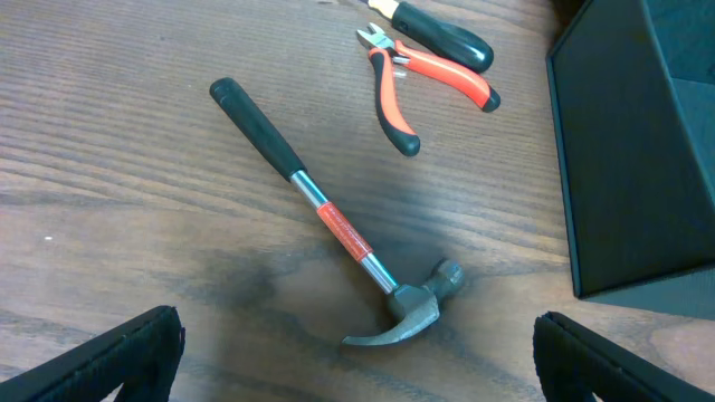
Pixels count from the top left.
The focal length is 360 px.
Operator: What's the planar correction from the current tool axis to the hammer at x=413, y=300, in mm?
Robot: 25 mm to the right; 41 mm down
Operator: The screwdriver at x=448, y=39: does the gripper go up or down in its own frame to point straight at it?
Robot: up
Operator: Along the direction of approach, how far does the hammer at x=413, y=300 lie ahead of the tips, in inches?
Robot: approx. 2.3 in
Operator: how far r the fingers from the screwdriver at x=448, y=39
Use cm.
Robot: approx. 21.5 cm
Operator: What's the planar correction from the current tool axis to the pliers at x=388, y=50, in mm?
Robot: 19 mm to the right; 56 mm up
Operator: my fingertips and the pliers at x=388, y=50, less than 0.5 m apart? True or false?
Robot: true
